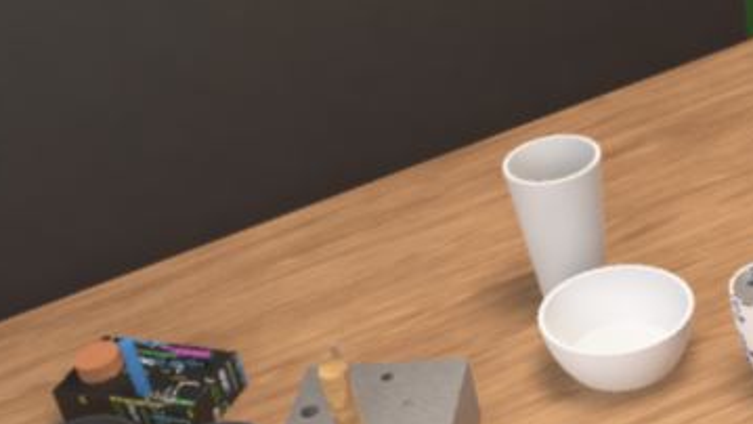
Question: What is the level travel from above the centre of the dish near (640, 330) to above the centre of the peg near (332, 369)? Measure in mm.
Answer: ~204 millimetres

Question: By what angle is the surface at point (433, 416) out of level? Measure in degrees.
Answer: ~0°

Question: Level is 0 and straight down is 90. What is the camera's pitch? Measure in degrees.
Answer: ~29°

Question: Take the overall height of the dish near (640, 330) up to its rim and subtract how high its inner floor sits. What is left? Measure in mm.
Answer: ~39 millimetres

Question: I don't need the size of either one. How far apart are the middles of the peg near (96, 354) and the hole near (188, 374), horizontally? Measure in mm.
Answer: ~78 millimetres

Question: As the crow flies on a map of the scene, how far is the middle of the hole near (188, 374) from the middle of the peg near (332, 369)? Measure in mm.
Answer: ~182 millimetres

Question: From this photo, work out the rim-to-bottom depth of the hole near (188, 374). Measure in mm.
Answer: ~5 millimetres

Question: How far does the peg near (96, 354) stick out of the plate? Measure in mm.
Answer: ~13 millimetres

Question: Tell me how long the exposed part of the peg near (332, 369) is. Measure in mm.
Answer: ~52 millimetres

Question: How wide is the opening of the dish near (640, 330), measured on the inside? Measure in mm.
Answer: ~97 millimetres

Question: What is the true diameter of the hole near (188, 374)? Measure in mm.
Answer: ~35 millimetres

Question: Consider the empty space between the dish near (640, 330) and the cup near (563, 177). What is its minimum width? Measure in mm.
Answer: ~14 millimetres

